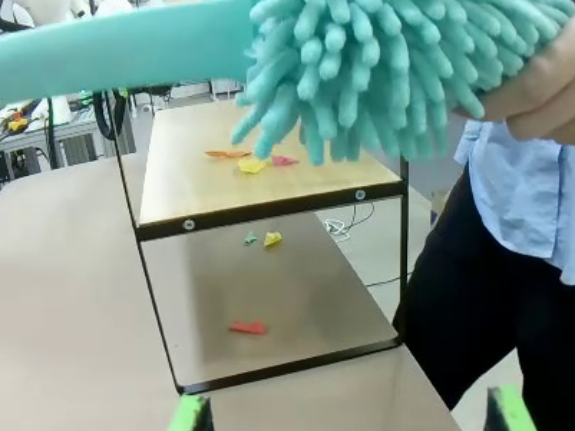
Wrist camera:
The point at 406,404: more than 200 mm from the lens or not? yes
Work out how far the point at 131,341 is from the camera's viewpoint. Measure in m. From where the picture was taken, the point at 131,341 is about 0.500 m away.
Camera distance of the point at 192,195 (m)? The camera sees the point at 192,195 at a depth of 0.399 m.
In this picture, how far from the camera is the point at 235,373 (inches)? The point at 235,373 has a depth from the camera of 17.5 in.
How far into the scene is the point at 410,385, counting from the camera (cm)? In camera coordinates, the point at 410,385 has a depth of 40.5 cm.
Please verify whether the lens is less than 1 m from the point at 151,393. yes
